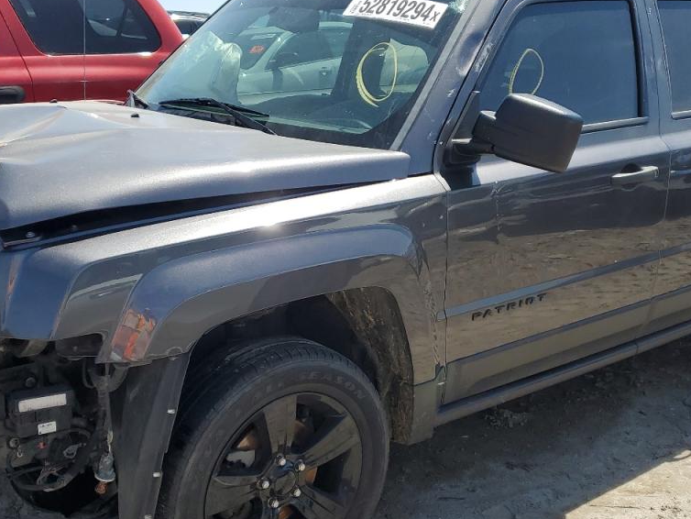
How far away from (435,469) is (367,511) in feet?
2.90

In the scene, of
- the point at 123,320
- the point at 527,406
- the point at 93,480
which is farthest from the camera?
the point at 527,406

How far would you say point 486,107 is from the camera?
3313mm

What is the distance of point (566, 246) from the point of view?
139 inches

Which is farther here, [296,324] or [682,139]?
[682,139]

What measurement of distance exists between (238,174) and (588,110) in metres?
1.61

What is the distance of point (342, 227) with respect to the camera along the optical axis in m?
2.83

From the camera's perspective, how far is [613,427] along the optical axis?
4447 mm

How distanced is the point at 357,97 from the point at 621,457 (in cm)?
202

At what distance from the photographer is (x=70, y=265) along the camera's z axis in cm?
231

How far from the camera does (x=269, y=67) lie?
3627 mm

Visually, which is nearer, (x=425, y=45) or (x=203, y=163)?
(x=203, y=163)

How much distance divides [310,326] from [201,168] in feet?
2.55

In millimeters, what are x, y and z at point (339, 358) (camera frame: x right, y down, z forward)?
(-18, 301, 2923)

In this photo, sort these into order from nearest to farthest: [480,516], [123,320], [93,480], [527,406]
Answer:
[123,320], [93,480], [480,516], [527,406]

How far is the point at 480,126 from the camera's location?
3.09 m

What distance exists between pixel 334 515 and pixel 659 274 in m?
1.84

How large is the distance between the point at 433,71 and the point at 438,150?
28 cm

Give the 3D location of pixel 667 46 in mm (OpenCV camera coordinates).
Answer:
(1329, -878, 4038)

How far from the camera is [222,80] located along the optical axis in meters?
3.70

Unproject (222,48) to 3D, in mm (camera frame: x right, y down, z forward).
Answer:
(-488, -835, 3869)

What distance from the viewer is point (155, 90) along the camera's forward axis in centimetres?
389

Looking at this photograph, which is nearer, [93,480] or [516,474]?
[93,480]
